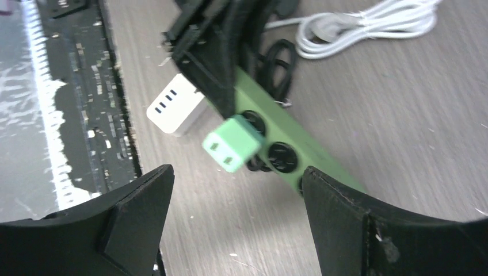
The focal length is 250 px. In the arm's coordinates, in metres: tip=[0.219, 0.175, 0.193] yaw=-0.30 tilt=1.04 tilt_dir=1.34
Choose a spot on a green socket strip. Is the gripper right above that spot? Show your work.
Green socket strip: pixel (285, 132)
Spot straight below the gripper: (253, 177)
Offset right in the image ≈ 0.036 m
Offset up in the image ≈ 0.040 m
Image right, in the arm's axes = (cos(yaw), sin(yaw)) = (cos(-0.30), sin(-0.30)) = (0.955, -0.296)
Image up, in the arm's axes = (-sin(yaw), cos(yaw)) = (0.296, 0.955)
Move = offset right · image right + offset up · image up = 0.036 · (0.955, -0.296) + 0.040 · (0.296, 0.955) = (0.046, 0.028) m
New position = tip + move = (0.219, 0.175) + (0.046, 0.028) = (0.265, 0.203) m
Distance to move = √(0.046² + 0.028²) = 0.054 m
Lined up (within 0.02 m)? 0.054 ≥ 0.02, so no
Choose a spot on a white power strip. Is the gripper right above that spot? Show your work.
White power strip: pixel (178, 106)
Spot straight below the gripper: (253, 177)
Offset right in the image ≈ -0.095 m
Offset up in the image ≈ 0.091 m
Image right, in the arm's axes = (cos(yaw), sin(yaw)) = (cos(-0.30), sin(-0.30)) = (0.955, -0.296)
Image up, in the arm's axes = (-sin(yaw), cos(yaw)) = (0.296, 0.955)
Move = offset right · image right + offset up · image up = -0.095 · (0.955, -0.296) + 0.091 · (0.296, 0.955) = (-0.064, 0.115) m
New position = tip + move = (0.219, 0.175) + (-0.064, 0.115) = (0.155, 0.290) m
Distance to move = √((-0.064)² + 0.115²) = 0.132 m
Lined up (within 0.02 m)? 0.132 ≥ 0.02, so no
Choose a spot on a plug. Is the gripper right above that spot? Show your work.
Plug: pixel (232, 144)
Spot straight below the gripper: (253, 177)
Offset right in the image ≈ -0.011 m
Offset up in the image ≈ 0.027 m
Image right, in the arm's axes = (cos(yaw), sin(yaw)) = (cos(-0.30), sin(-0.30)) = (0.955, -0.296)
Image up, in the arm's axes = (-sin(yaw), cos(yaw)) = (0.296, 0.955)
Move = offset right · image right + offset up · image up = -0.011 · (0.955, -0.296) + 0.027 · (0.296, 0.955) = (-0.003, 0.029) m
New position = tip + move = (0.219, 0.175) + (-0.003, 0.029) = (0.216, 0.204) m
Distance to move = √((-0.003)² + 0.029²) = 0.029 m
Lined up (within 0.02 m)? 0.029 ≥ 0.02, so no
